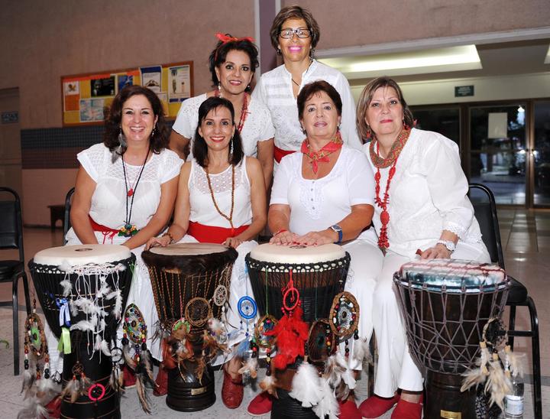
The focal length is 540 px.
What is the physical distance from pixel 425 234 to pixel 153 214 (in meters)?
1.46

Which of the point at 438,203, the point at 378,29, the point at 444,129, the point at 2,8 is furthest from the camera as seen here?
the point at 444,129

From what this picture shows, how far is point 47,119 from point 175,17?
3.18 meters

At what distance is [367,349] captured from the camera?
236 cm

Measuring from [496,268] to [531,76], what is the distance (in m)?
11.5

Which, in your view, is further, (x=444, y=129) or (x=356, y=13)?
(x=444, y=129)

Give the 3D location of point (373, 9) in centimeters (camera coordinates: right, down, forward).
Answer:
(123, -250, 671)

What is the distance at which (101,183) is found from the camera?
9.59 ft

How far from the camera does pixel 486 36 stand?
618 centimetres

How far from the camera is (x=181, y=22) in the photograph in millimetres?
8141

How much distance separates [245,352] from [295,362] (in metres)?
0.26

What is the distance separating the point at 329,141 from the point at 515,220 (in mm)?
8214

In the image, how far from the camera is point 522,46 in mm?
8836

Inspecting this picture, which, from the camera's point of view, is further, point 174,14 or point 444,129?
point 444,129

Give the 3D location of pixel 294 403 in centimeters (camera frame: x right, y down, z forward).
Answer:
(8, 81, 224)

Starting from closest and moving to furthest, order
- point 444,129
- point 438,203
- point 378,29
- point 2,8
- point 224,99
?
1. point 438,203
2. point 224,99
3. point 378,29
4. point 2,8
5. point 444,129

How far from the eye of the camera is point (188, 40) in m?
8.11

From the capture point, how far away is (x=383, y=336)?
2.30 m

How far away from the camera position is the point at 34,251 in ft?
22.7

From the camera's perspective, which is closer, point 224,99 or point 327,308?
point 327,308

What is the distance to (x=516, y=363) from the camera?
1894 mm

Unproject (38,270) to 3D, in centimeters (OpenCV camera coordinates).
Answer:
(-97, 25, 220)

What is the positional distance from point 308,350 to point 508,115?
11805mm
